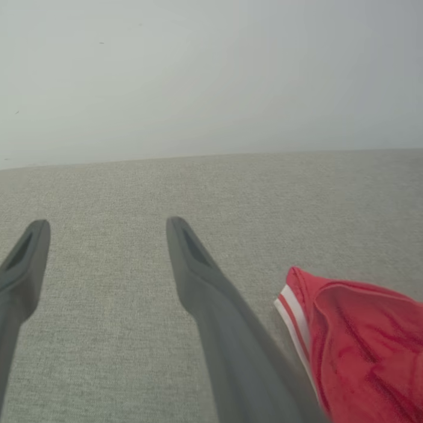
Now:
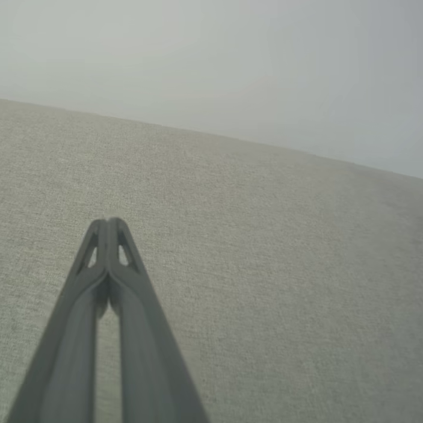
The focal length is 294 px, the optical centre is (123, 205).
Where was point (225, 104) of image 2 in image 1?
[241, 118]
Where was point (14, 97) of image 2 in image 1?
[32, 159]
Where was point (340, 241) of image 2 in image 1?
[411, 260]
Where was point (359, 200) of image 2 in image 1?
[421, 198]
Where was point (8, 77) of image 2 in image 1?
[24, 143]
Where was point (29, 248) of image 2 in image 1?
[50, 341]
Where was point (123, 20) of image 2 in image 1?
[117, 65]
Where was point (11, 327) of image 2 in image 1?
out of view
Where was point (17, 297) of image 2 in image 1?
[42, 407]
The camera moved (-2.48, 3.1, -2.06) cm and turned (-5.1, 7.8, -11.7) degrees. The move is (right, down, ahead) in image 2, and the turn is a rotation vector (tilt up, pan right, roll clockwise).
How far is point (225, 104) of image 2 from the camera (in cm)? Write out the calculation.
In image 1: (241, 118)
Lens distortion: small
With the camera's turn undone = (241, 118) rotated by (5.1, -7.8, 11.7) degrees = (217, 115)
Disparity in y = 115 - 104 = 11 px
Pixels from centre = 115 - 205 = -90 px
Depth = (focal length × move down - pixels from centre × move ahead) / disparity = (294 × 3.1 - (-90) × (-2.06)) / 11 = (911.4 - 185.4) / 11 = 726 / 11 = 66.0 cm
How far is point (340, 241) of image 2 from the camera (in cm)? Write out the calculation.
In image 1: (411, 260)
Lens distortion: too large to triangulate
Estimated depth ≈ 28.7 cm
